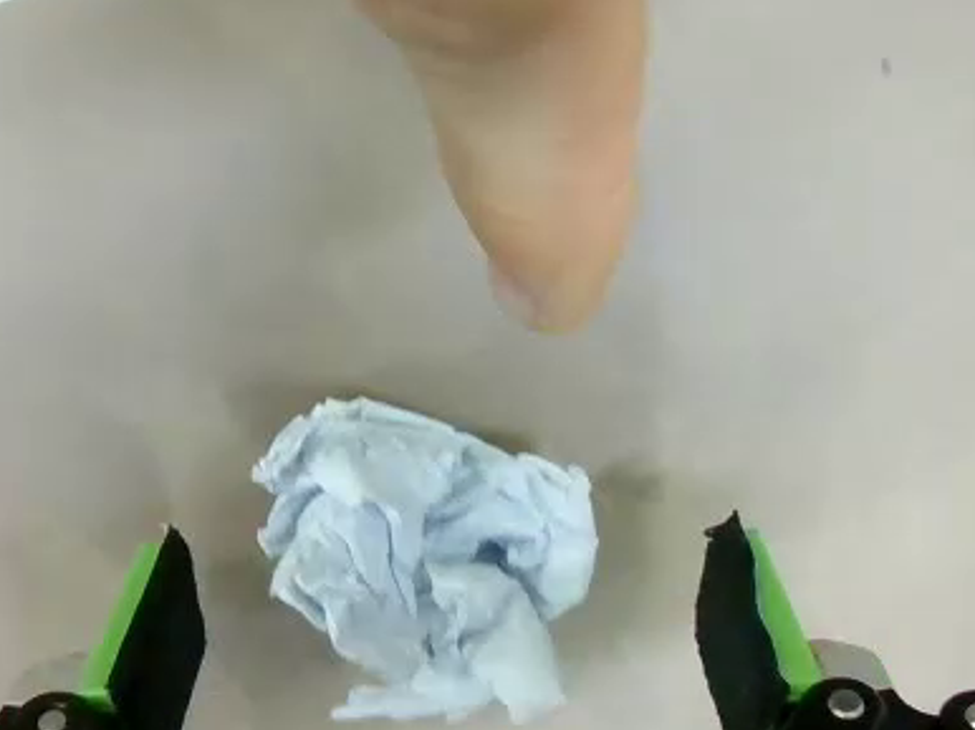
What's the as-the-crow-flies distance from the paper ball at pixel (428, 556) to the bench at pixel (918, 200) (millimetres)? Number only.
115
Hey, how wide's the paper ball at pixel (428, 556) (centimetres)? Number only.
5.3
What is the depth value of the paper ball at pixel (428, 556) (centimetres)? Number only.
13.7
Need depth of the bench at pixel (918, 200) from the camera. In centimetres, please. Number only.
15.7
